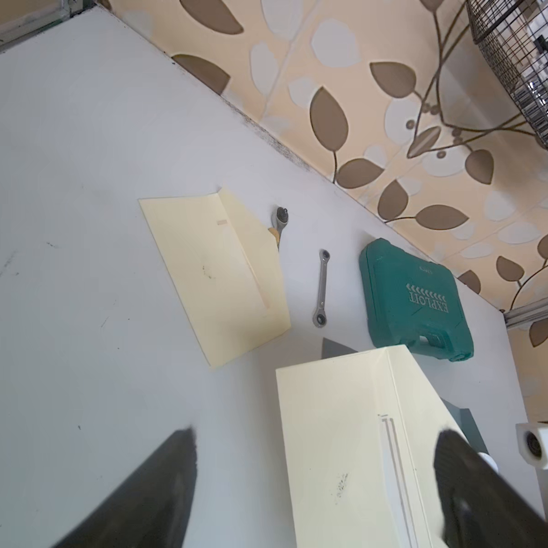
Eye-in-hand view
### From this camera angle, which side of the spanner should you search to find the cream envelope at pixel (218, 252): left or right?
left

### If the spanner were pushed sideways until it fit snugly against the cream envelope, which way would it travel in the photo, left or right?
left

